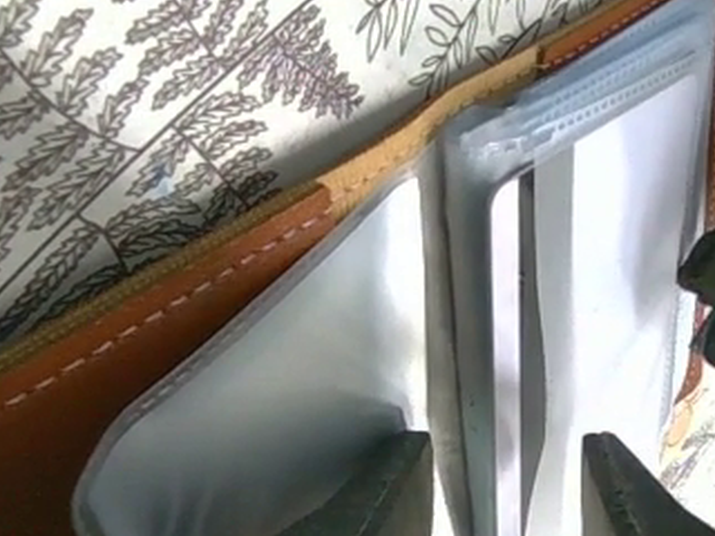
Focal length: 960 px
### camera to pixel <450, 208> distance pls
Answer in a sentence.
The camera is 5.2 inches from pixel <450, 208>.

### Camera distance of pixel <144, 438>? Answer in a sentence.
The depth is 4.2 inches.

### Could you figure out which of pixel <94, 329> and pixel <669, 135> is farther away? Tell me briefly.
pixel <669, 135>

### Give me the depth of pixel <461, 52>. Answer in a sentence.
It's roughly 5.2 inches from the lens.

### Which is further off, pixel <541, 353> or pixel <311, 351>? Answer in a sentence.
That would be pixel <541, 353>.

